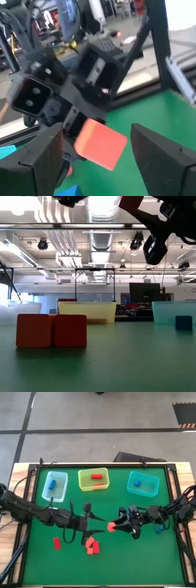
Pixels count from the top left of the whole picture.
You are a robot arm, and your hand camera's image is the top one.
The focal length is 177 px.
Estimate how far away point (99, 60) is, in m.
0.231
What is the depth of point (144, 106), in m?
0.527
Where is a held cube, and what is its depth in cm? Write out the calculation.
Position in the image: (100, 144)
Endpoints: (79, 134), (121, 154)
Apparent span = sqrt((121 - 79)**2 + (154 - 134)**2) = 47 px
Actual span ~ 3.7 cm
Distance from the camera = focal length * actual span / apparent span = 177 * 3.7 / 47 = 13.9 cm
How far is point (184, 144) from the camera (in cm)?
36.4
